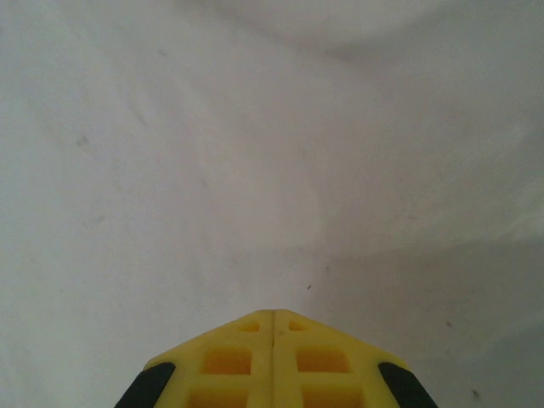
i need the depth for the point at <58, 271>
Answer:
About 17.8 cm.
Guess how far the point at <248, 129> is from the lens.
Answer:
About 11.8 cm.
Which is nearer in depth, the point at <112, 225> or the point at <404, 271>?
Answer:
The point at <404, 271>.
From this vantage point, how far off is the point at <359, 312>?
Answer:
About 10.9 cm.
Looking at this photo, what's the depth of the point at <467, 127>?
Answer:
About 9.0 cm.
